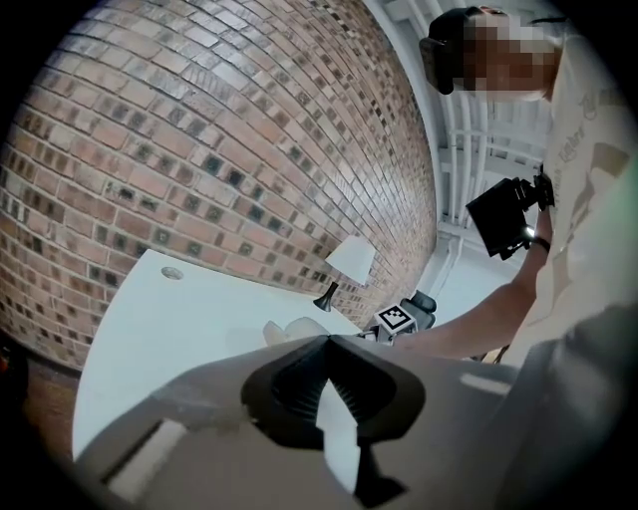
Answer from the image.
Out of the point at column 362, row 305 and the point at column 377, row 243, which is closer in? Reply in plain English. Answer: That would be the point at column 377, row 243.
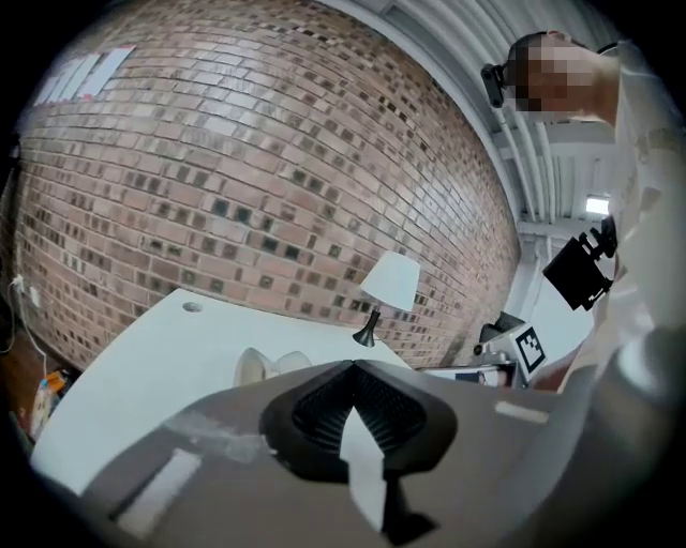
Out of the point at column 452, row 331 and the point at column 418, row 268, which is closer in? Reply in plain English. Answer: That would be the point at column 418, row 268.
